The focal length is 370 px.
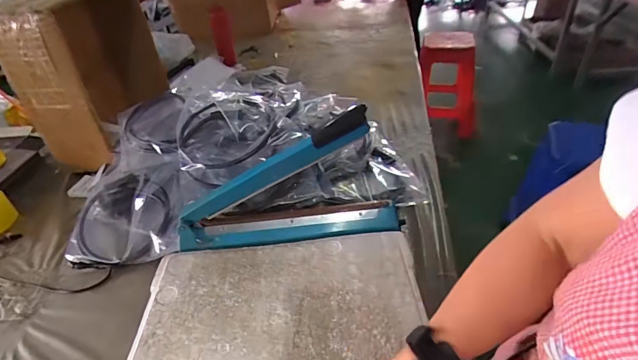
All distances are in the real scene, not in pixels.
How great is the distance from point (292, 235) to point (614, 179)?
471 mm

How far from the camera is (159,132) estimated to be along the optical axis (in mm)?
822

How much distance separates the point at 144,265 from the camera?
0.70 metres

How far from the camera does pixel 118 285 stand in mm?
678

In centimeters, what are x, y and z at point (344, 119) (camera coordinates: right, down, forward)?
(3.8, -8.9, 55.2)

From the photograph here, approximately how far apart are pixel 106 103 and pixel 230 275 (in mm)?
926

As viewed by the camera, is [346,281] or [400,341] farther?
[346,281]

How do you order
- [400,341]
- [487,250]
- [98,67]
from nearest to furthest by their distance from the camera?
[487,250] → [400,341] → [98,67]

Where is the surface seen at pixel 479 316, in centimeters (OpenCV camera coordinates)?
(14.4, 12.2, 33.4)

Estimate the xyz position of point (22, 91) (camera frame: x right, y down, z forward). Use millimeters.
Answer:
(-664, -197, 836)

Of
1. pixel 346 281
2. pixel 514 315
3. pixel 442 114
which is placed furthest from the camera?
pixel 442 114

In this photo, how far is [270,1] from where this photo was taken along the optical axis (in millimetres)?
2172

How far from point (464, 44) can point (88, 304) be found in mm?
2426

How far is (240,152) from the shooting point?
0.72 m

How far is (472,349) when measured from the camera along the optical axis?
1.078ft

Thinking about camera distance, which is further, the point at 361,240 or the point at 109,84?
the point at 109,84

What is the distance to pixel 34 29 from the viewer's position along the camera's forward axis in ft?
2.47

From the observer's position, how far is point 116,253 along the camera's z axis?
0.71 meters

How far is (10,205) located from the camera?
86.4 centimetres

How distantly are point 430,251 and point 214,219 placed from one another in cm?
39.3

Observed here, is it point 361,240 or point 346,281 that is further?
point 361,240

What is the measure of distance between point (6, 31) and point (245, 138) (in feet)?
1.76

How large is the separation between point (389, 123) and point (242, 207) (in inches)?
24.24
